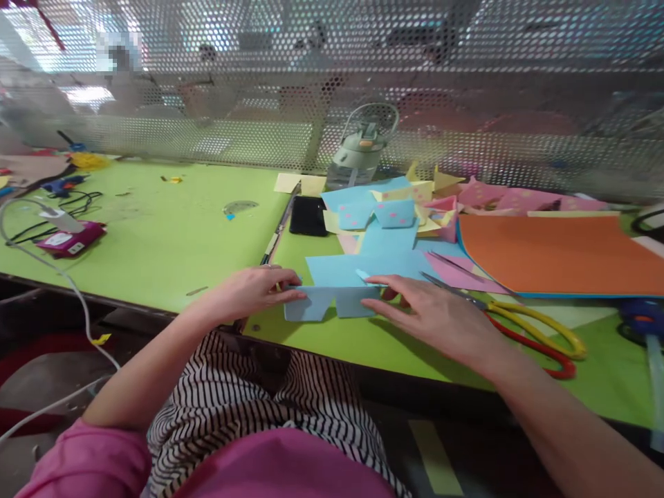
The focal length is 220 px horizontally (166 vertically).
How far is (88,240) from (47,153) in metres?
0.68

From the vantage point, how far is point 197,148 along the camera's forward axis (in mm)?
664

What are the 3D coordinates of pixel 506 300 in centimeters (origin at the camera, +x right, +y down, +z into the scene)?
(24.5, 10.1, 43.2)

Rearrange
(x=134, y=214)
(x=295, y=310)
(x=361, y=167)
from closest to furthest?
1. (x=295, y=310)
2. (x=134, y=214)
3. (x=361, y=167)

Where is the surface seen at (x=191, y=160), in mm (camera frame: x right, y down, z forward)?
(-442, -384, 606)

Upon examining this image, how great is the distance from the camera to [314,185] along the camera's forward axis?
1.796 ft

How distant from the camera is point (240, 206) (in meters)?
0.47

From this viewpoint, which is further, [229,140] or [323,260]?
[229,140]

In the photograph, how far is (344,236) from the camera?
0.47 m

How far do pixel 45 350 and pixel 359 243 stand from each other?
108.0 centimetres

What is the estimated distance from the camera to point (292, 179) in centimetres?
54.0

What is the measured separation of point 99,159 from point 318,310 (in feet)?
2.92

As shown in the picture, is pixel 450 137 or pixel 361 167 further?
pixel 450 137

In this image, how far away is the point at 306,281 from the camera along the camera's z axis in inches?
14.15

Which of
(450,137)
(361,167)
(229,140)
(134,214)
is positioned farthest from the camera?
(450,137)

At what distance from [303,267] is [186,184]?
0.45 m

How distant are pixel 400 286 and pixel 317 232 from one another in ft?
0.73

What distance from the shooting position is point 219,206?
45.6 cm

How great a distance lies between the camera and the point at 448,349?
253mm

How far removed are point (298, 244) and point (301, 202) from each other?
0.16m

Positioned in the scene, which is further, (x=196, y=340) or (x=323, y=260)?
(x=323, y=260)

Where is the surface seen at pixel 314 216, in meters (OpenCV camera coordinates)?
(-0.038, -0.093, 0.488)

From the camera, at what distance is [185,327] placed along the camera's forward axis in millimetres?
182
